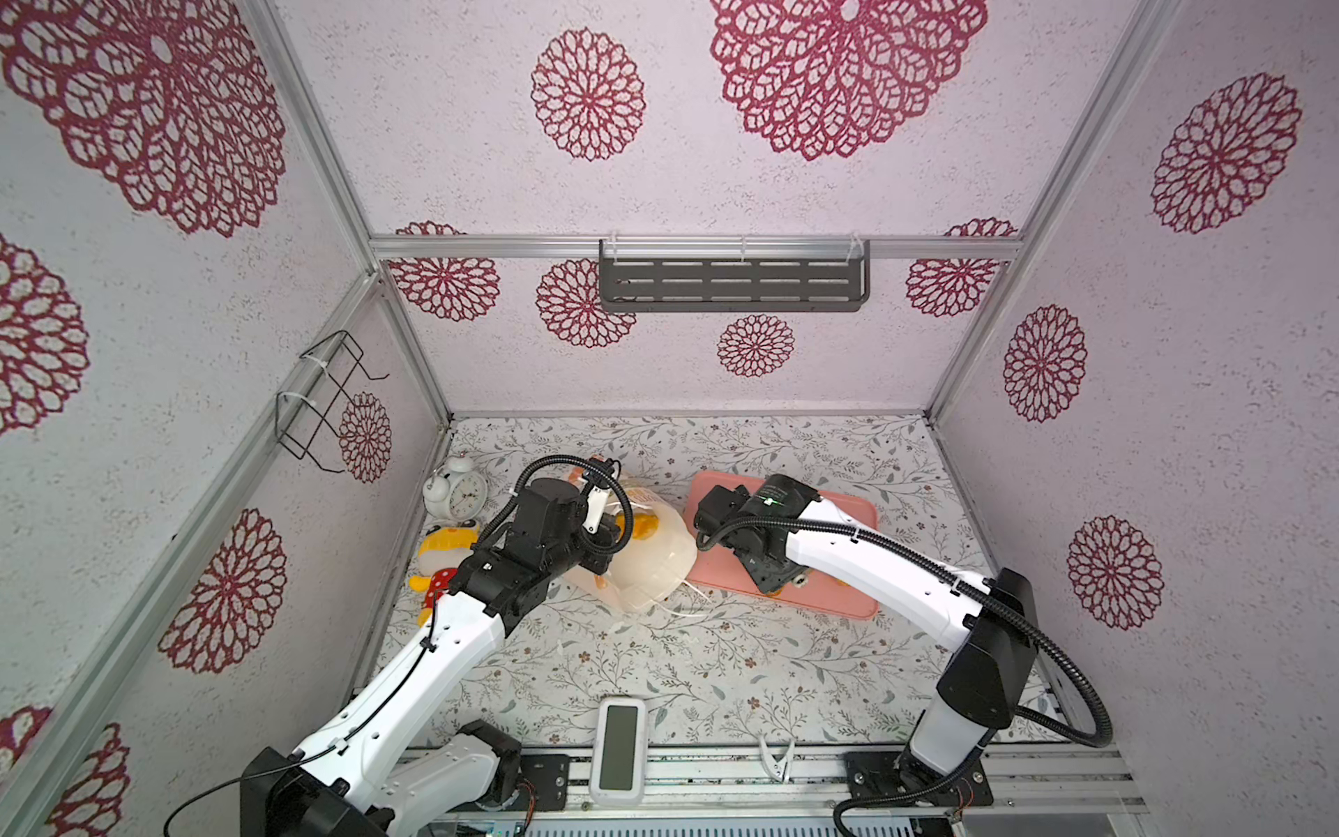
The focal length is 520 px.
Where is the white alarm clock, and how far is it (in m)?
(459, 493), 0.999 m
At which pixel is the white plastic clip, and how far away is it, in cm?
(778, 771), 75.3 cm
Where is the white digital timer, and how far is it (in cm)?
(618, 775), 72.4 cm
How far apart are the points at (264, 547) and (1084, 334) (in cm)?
129.6
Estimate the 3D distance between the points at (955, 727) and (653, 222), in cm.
87.3
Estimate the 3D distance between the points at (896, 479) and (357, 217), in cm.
114.8
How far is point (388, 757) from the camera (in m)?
0.438
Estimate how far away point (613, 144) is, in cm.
83.1
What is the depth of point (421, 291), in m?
1.034
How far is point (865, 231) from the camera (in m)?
0.944
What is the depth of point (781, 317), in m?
1.094
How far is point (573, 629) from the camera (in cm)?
91.0
